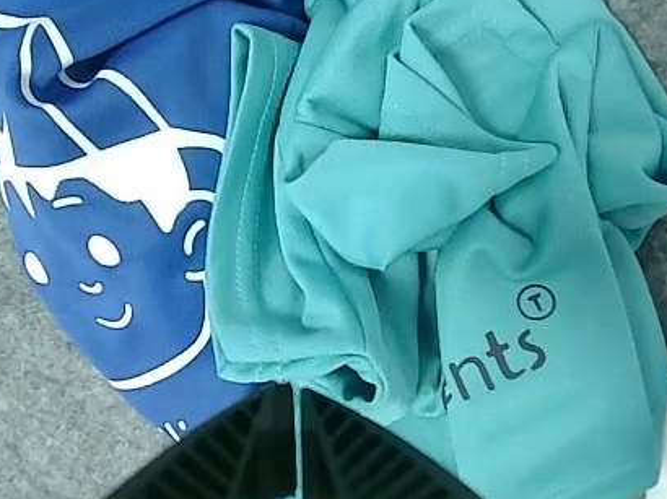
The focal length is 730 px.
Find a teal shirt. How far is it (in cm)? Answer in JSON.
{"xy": [449, 173], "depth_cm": 20.9}
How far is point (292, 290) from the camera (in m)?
0.23
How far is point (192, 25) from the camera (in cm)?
21.8
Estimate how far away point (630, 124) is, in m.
0.23
